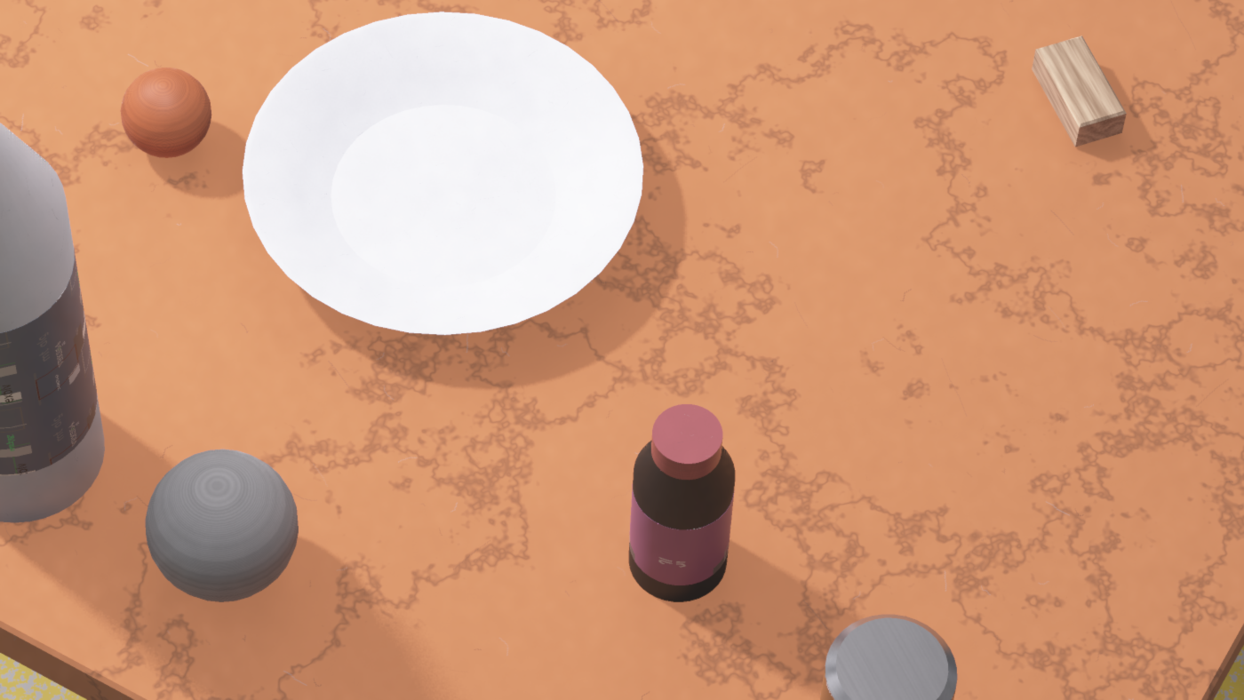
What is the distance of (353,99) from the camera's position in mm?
1826

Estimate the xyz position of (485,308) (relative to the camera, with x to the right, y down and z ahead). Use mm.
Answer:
(-63, -19, 1754)

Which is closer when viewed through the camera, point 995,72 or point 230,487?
point 230,487

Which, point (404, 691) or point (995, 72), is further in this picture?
point (995, 72)

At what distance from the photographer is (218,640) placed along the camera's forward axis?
65.80 inches

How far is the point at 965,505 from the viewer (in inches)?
67.73

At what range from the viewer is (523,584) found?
1.691m

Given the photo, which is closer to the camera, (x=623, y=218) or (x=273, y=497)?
(x=273, y=497)

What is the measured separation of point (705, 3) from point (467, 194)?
0.547 ft

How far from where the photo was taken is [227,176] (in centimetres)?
181.1

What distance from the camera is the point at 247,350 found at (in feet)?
5.762

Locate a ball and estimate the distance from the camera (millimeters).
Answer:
(166,112), 1783 millimeters

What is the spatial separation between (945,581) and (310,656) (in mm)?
284

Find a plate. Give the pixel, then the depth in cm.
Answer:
[442,173], 181.0 cm

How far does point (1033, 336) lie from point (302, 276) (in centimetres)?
34.0

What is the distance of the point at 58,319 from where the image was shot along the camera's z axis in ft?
5.241

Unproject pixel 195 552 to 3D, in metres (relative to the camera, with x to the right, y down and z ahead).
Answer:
(-0.183, 0.087, 1.634)

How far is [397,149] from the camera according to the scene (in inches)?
71.55
